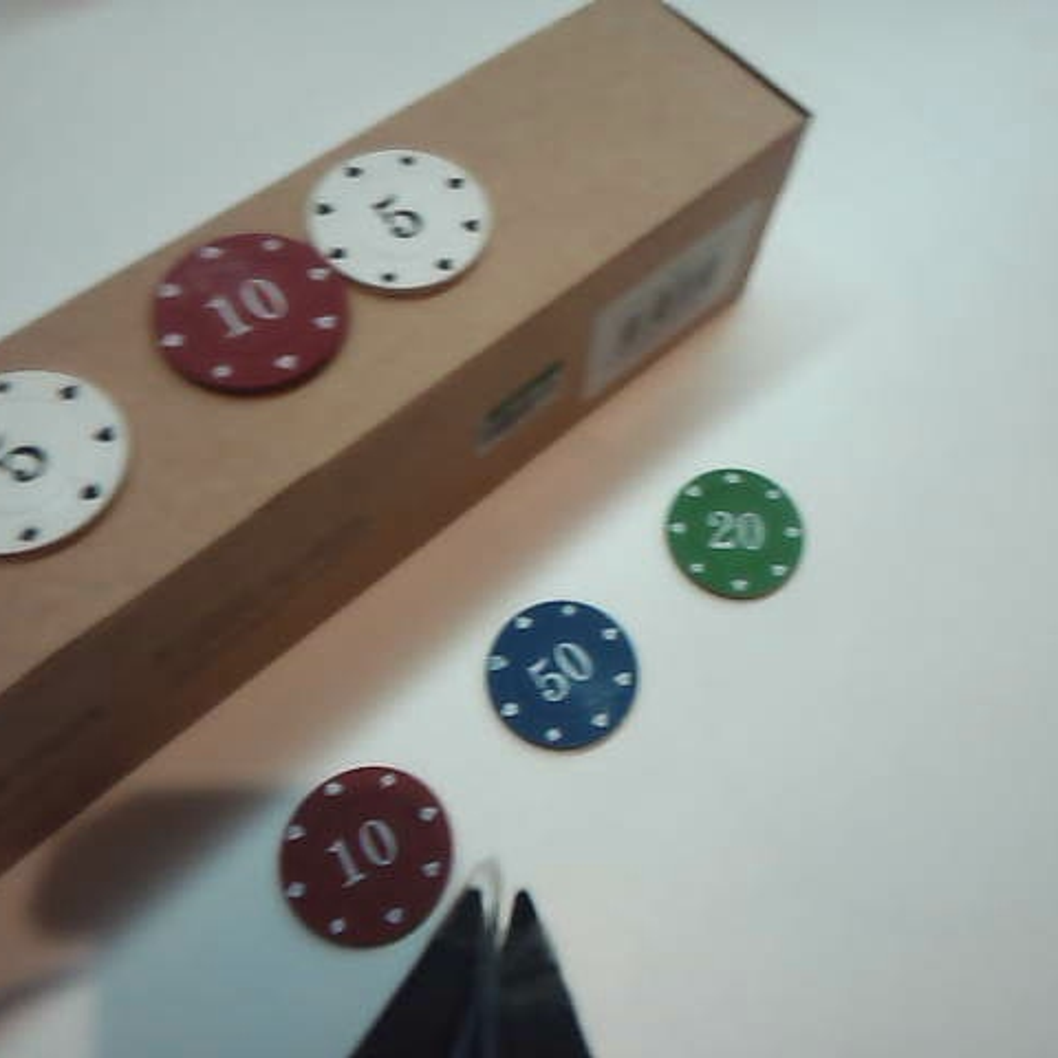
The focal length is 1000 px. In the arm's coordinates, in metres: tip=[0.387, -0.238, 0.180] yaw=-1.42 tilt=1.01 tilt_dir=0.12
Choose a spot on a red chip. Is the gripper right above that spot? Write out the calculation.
Red chip: pixel (366, 843)
Spot straight below the gripper: (505, 1016)
Offset right in the image ≈ -0.033 m
Offset up in the image ≈ 0.033 m
Image right, in the arm's axes = (cos(yaw), sin(yaw)) = (cos(-1.42), sin(-1.42)) = (0.150, -0.989)
Image up, in the arm's axes = (-sin(yaw), cos(yaw)) = (0.989, 0.150)
Move = offset right × image right + offset up × image up = -0.033 × (0.150, -0.989) + 0.033 × (0.989, 0.150) = (0.028, 0.038) m
Goal = tip + move = (0.387, -0.238) + (0.028, 0.038) = (0.415, -0.200) m
Distance to move = √(0.028² + 0.038²) = 0.047 m
Lined up (within 0.02 m)? 0.047 ≥ 0.02, so no
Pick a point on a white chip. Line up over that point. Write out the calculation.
White chip: pixel (9, 468)
Spot straight below the gripper: (505, 1016)
Offset right in the image ≈ -0.095 m
Offset up in the image ≈ 0.083 m
Image right, in the arm's axes = (cos(yaw), sin(yaw)) = (cos(-1.42), sin(-1.42)) = (0.150, -0.989)
Image up, in the arm's axes = (-sin(yaw), cos(yaw)) = (0.989, 0.150)
Move = offset right × image right + offset up × image up = -0.095 × (0.150, -0.989) + 0.083 × (0.989, 0.150) = (0.068, 0.106) m
Goal = tip + move = (0.387, -0.238) + (0.068, 0.106) = (0.455, -0.132) m
Distance to move = √(0.068² + 0.106²) = 0.126 m
Already lined up (within 0.02 m)? 0.126 ≥ 0.02, so no
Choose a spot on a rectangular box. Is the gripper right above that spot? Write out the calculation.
Rectangular box: pixel (627, 148)
Spot straight below the gripper: (505, 1016)
Offset right in the image ≈ 0.018 m
Offset up in the image ≈ 0.180 m
Image right, in the arm's axes = (cos(yaw), sin(yaw)) = (cos(-1.42), sin(-1.42)) = (0.150, -0.989)
Image up, in the arm's axes = (-sin(yaw), cos(yaw)) = (0.989, 0.150)
Move = offset right × image right + offset up × image up = 0.018 × (0.150, -0.989) + 0.180 × (0.989, 0.150) = (0.181, 0.009) m
Goal = tip + move = (0.387, -0.238) + (0.181, 0.009) = (0.568, -0.229) m
Distance to move = √(0.181² + 0.009²) = 0.181 m
Lined up (within 0.02 m)? 0.181 ≥ 0.02, so no
